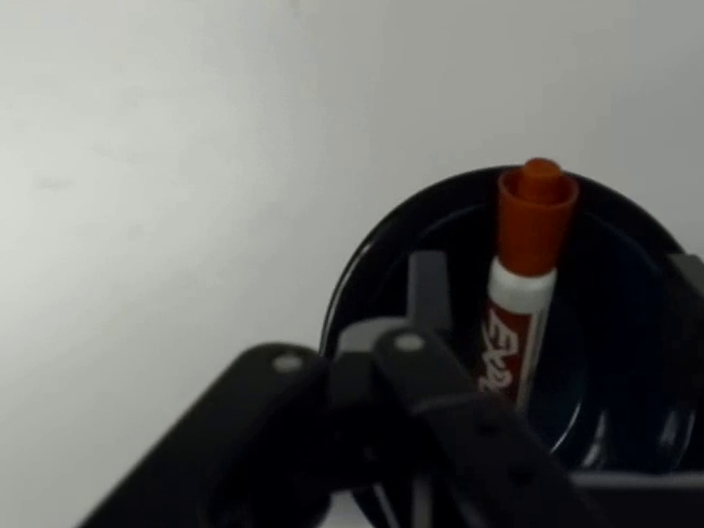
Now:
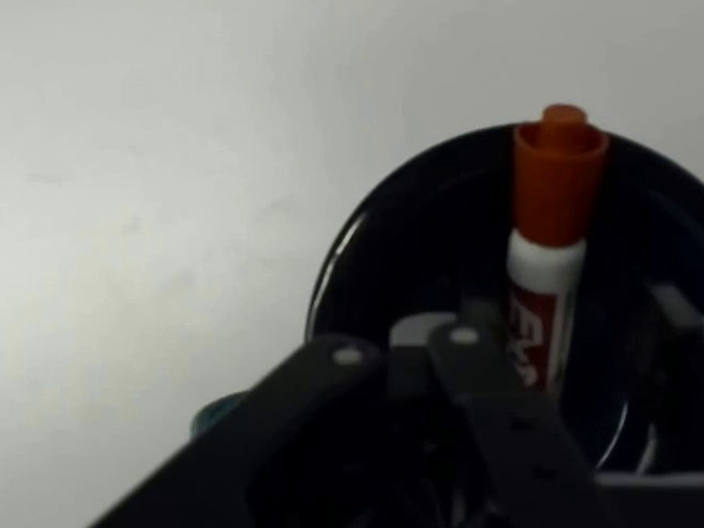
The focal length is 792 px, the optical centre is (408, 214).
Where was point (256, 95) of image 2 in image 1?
[246, 106]
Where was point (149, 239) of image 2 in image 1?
[150, 243]
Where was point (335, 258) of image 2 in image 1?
[342, 286]
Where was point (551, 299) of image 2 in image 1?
[526, 317]
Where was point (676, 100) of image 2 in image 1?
[631, 112]
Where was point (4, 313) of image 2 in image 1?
[16, 314]
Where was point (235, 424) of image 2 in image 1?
on the gripper
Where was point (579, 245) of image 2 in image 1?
[551, 274]
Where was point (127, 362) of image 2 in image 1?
[134, 357]
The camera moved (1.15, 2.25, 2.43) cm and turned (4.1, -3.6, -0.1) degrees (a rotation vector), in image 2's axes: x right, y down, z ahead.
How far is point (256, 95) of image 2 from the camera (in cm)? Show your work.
Match in image 1: (246, 106)
Lens distortion: small
Without the rotation = (246, 106) rotated by (-4.1, 3.6, 0.1) degrees = (298, 164)
Shift in y = 164 − 95 = 69 px
Pixels from centre = 164 − 214 = -50 px
Depth = (focal length × move down − pixels from centre × move ahead) ÷ shift = (792 × 2.25 − (-50) × 2.43) ÷ 69 = (1782 − (-121.5)) ÷ 69 = 1903.5 ÷ 69 = 27.6 cm
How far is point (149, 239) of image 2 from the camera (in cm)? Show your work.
Match in image 1: (150, 243)
Lens distortion: small
Without the rotation = (150, 243) rotated by (-4.1, 3.6, 0.1) degrees = (203, 299)
Shift in y = 299 − 239 = 60 px
Pixels from centre = 299 − 214 = 85 px
Depth = (focal length × move down − pixels from centre × move ahead) ÷ shift = (792 × 2.25 − 85 × 2.43) ÷ 60 = (1782 − 206.55) ÷ 60 = 1575.45 ÷ 60 = 26.3 cm
